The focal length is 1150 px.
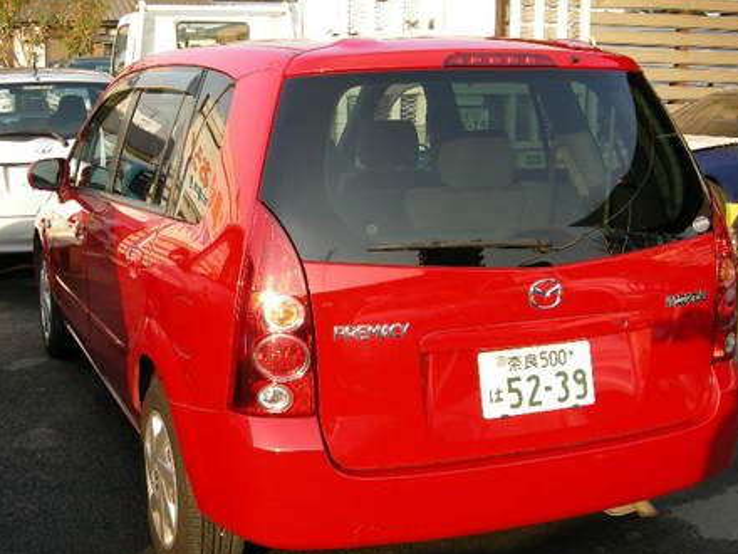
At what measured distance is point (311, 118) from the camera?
123 inches

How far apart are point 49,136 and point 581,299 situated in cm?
578

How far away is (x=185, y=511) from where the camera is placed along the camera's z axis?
3395mm

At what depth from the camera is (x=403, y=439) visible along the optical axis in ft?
10.0

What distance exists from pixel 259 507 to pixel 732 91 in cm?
943

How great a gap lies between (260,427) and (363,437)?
0.27 metres

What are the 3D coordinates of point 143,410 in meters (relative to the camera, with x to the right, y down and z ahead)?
(-0.75, 0.44, 3.77)

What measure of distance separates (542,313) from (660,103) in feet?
3.18

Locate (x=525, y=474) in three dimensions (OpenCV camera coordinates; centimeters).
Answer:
(43, 54, 316)

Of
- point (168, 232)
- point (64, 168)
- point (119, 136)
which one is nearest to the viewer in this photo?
point (168, 232)

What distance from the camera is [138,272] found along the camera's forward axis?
12.5 feet

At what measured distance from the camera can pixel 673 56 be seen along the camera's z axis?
50.7 feet

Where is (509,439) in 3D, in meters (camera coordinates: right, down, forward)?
(0.38, 0.44, 3.16)

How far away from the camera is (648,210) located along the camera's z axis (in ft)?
11.3

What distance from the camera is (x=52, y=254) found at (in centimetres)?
585

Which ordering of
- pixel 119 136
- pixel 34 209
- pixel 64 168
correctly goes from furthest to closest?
pixel 34 209, pixel 64 168, pixel 119 136

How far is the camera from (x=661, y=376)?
3.38 m

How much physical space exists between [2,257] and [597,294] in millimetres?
7692

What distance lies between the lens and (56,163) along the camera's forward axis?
18.4 feet

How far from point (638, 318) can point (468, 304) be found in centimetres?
55

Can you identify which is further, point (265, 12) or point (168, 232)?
point (265, 12)

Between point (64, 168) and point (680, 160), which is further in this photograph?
point (64, 168)
